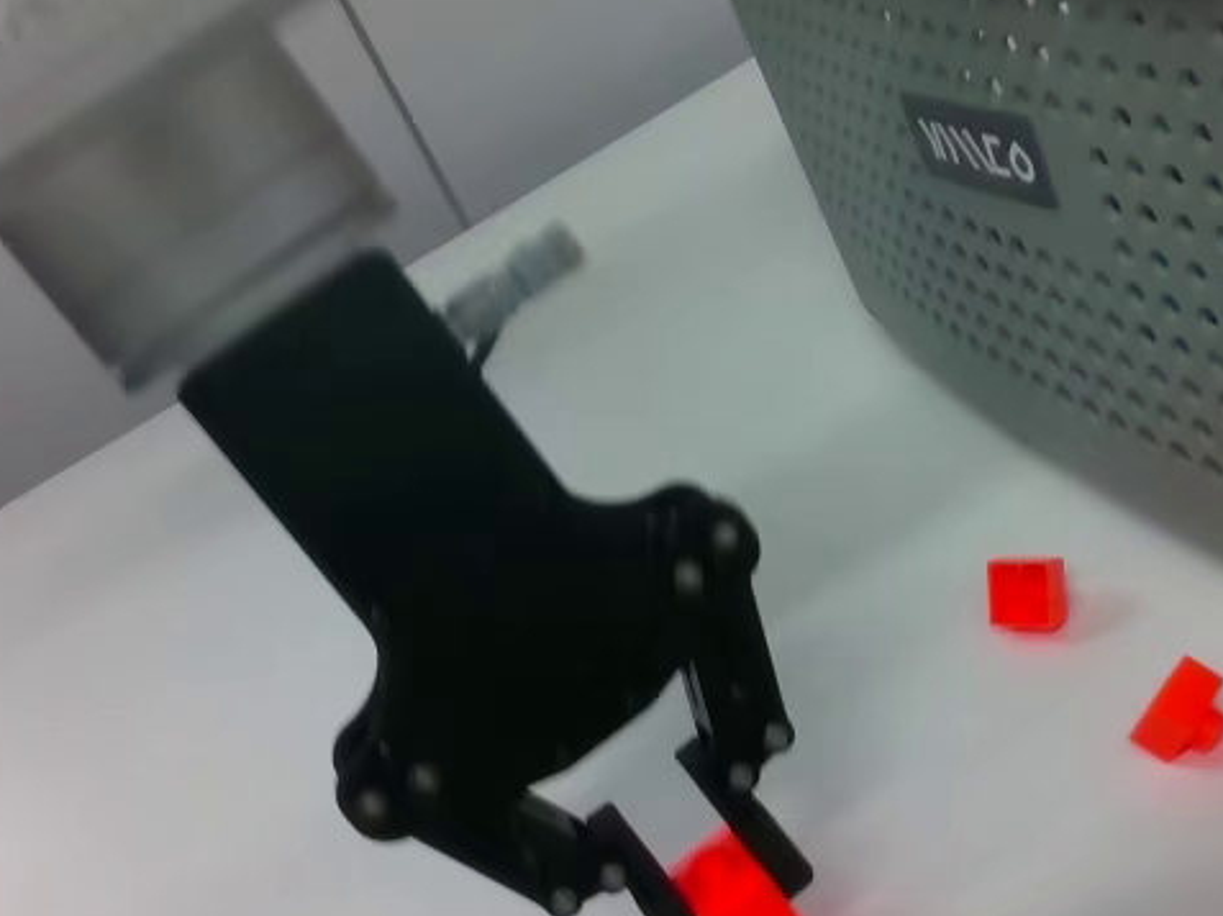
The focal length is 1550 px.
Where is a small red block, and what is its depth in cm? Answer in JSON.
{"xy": [1180, 724], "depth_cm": 31.9}
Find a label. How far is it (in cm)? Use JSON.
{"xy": [980, 147], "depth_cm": 33.9}
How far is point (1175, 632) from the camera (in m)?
0.353
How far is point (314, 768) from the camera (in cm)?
45.2
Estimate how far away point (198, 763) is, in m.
0.480
